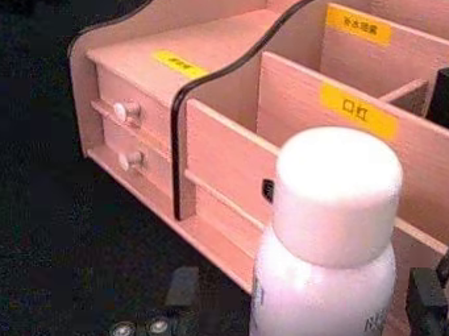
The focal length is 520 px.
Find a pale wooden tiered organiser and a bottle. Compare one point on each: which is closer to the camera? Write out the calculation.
Pale wooden tiered organiser: pixel (249, 0), depth ≈ 44.3 cm
Bottle: pixel (325, 254), depth ≈ 14.1 cm
Depths: 14.1 < 44.3
Answer: bottle
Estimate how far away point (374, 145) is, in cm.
14.8
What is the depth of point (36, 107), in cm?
44.4
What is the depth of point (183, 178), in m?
0.307
